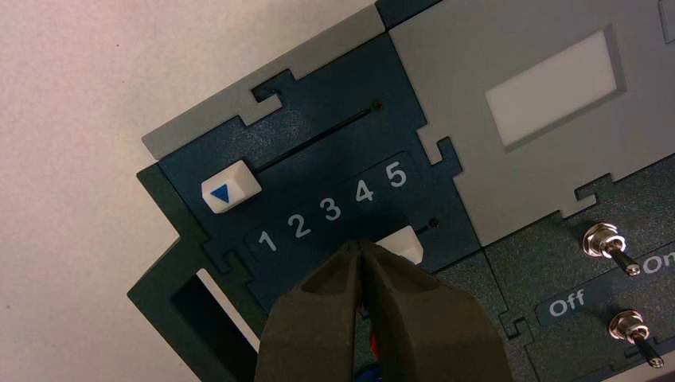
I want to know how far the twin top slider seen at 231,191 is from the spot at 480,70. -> approx 102 mm
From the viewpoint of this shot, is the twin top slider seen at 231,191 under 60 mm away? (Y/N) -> N
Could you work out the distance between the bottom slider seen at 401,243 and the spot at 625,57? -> approx 111 mm
